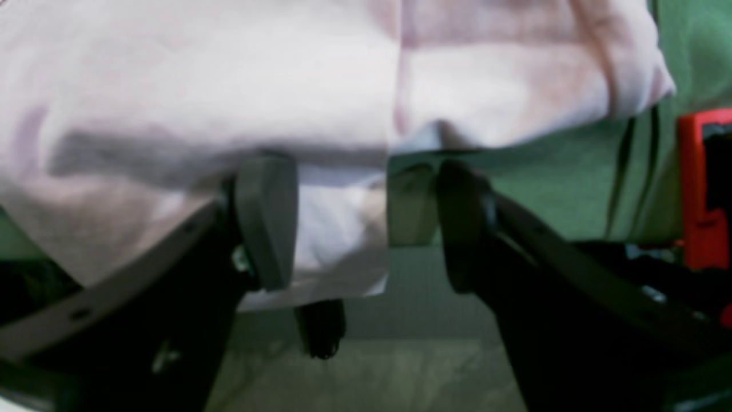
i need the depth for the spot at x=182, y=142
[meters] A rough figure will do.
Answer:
0.11
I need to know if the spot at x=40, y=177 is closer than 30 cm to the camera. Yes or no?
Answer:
yes
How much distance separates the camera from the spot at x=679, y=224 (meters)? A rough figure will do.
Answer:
0.11
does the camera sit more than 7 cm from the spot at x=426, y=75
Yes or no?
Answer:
yes
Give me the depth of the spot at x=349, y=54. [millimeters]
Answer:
102
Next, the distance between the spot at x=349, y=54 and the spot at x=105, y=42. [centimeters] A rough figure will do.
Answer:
9
